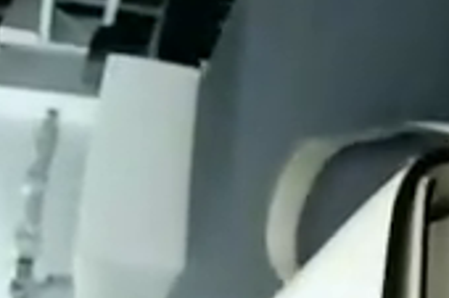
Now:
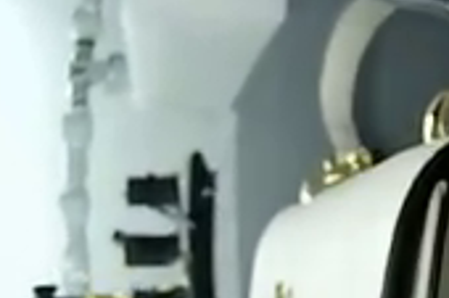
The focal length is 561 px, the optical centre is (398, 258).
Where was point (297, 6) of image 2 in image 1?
[192, 257]
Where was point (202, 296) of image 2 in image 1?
out of view
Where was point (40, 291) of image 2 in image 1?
out of view
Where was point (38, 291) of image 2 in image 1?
out of view
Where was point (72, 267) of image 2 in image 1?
out of view
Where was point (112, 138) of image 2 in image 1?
out of view
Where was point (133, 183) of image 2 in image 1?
out of view
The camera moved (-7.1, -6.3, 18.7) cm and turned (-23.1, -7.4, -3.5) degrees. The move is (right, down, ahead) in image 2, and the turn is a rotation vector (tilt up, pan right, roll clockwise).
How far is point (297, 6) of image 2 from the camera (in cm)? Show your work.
In image 1: (192, 257)
Lens distortion: too large to triangulate
Depth by eye ≈ 41.2 cm
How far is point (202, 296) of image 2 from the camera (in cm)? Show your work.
In image 1: out of view, so can't triangulate
Depth by eye ≈ 178.3 cm
